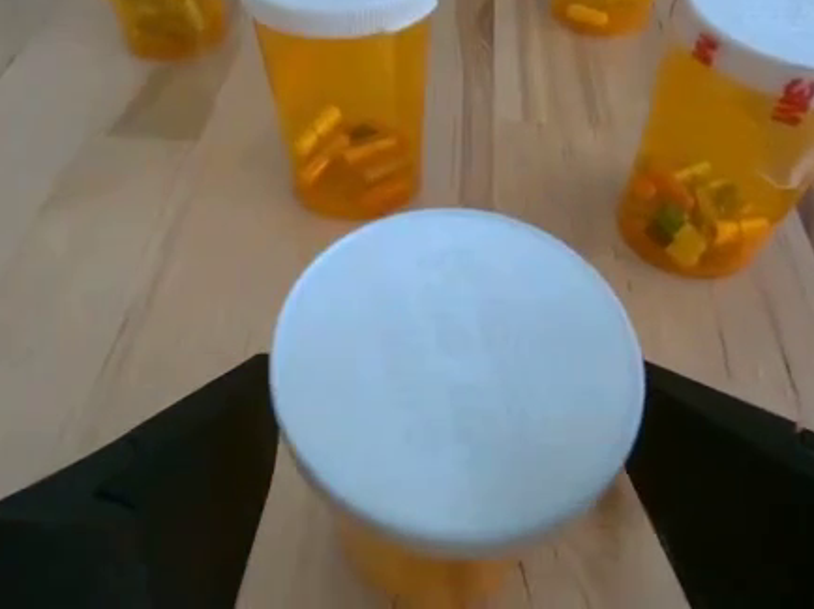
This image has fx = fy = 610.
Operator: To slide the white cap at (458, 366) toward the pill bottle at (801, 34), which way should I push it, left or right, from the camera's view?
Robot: right
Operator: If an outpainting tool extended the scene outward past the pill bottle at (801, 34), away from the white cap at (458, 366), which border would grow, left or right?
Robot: right
